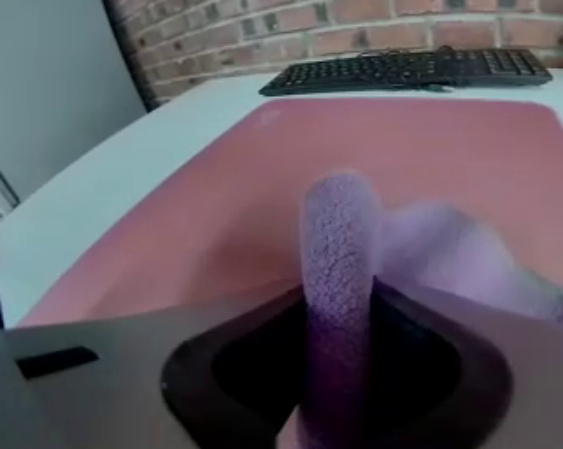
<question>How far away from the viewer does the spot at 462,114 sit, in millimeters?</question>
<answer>218 millimeters</answer>
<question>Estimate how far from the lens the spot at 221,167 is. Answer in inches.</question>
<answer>11.3 inches</answer>
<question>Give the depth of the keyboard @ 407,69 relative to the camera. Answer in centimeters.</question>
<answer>29.3 centimeters</answer>
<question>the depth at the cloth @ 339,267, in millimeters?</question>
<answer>94 millimeters</answer>
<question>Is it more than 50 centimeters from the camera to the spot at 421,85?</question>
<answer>No</answer>
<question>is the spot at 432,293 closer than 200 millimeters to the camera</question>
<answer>Yes</answer>
